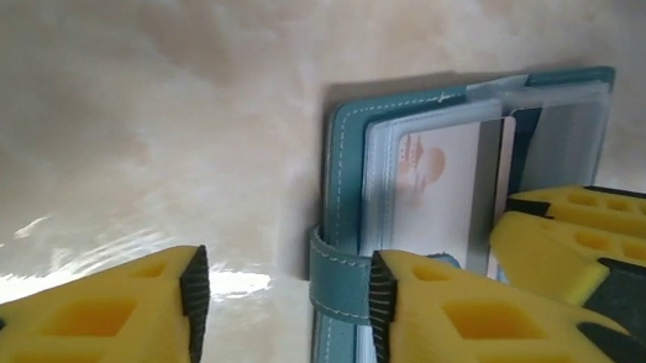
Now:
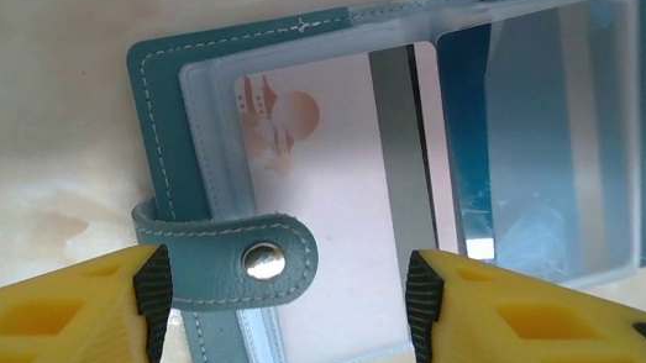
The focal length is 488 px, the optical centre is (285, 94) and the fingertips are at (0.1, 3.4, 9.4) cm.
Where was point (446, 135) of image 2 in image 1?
[507, 189]
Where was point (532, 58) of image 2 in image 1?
[553, 134]
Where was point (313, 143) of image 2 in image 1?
[436, 187]
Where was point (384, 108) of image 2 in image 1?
[480, 165]
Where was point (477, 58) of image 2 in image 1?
[529, 131]
